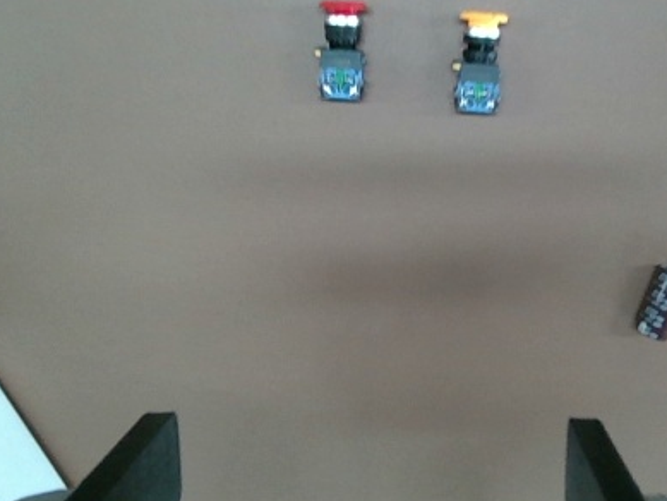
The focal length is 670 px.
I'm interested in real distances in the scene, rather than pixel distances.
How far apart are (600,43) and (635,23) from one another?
3.3 centimetres

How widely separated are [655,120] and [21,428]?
2.109 feet

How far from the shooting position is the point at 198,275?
0.624 meters

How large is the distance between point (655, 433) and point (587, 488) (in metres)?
0.566

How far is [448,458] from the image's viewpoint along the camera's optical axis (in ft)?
2.126

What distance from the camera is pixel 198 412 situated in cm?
66.5

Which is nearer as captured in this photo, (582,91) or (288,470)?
(582,91)

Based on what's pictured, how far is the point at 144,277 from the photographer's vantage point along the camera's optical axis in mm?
630

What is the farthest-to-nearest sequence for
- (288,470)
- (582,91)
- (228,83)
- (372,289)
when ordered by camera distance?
1. (288,470)
2. (372,289)
3. (228,83)
4. (582,91)

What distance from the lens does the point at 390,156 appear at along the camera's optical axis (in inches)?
22.41

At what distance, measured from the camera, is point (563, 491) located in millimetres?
644

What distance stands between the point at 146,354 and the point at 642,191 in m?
0.475

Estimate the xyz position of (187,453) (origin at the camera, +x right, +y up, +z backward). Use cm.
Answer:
(-13.7, -19.4, -67.9)

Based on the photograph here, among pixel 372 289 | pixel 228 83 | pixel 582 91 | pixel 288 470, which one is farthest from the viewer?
pixel 288 470

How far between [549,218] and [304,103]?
236 millimetres

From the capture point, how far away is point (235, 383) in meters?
0.651

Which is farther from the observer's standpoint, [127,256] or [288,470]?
[288,470]

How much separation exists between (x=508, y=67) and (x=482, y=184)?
0.335ft

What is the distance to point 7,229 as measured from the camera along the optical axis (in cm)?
63.3

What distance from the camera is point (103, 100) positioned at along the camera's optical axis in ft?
1.926

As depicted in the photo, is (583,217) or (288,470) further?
(288,470)

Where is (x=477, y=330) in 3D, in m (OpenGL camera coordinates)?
(0.133, -0.073, -0.606)

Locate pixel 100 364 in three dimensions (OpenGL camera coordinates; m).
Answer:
(-0.214, -0.105, -0.662)
